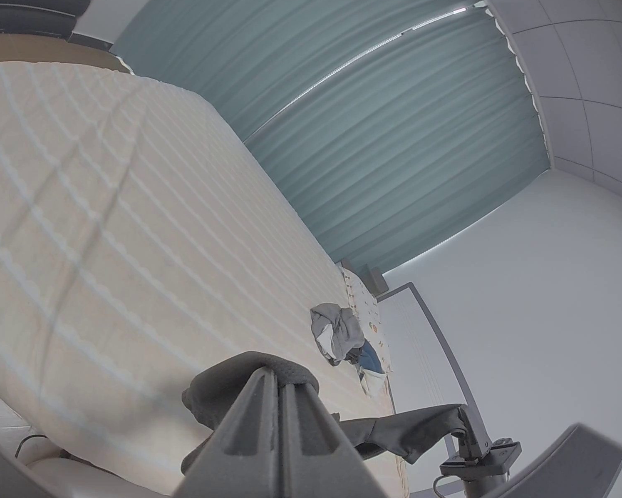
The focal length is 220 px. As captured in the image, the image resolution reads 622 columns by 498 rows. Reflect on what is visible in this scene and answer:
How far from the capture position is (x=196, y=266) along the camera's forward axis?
402mm

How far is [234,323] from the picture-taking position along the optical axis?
414 millimetres

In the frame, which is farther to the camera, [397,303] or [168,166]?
[397,303]

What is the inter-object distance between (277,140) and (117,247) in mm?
1528

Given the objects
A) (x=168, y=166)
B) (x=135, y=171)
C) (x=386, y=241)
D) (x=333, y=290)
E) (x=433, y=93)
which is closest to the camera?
(x=135, y=171)

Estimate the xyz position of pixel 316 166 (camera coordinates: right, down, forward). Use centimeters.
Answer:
(5.2, -64.0, 164.2)

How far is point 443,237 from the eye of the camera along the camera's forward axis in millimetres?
1938

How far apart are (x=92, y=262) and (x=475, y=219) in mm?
2533

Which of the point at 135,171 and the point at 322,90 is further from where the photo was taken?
the point at 322,90

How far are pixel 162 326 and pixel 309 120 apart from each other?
1631 millimetres

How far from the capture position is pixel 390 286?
6.270 ft

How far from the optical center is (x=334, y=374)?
27.47 inches

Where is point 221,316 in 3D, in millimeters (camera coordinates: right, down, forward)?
(-176, 134, 391)

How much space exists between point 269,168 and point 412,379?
1.773 m

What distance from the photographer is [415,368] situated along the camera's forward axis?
1.170m

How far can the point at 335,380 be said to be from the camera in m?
0.677

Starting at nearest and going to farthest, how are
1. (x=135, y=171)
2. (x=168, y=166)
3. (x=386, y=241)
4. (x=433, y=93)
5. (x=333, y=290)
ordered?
(x=135, y=171) < (x=168, y=166) < (x=333, y=290) < (x=433, y=93) < (x=386, y=241)

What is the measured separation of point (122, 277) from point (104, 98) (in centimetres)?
50.9

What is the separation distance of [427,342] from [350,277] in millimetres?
704

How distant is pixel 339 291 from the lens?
4.374ft

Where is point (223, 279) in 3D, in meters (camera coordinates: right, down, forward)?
(-0.197, 0.068, 0.457)

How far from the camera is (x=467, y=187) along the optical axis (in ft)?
5.630
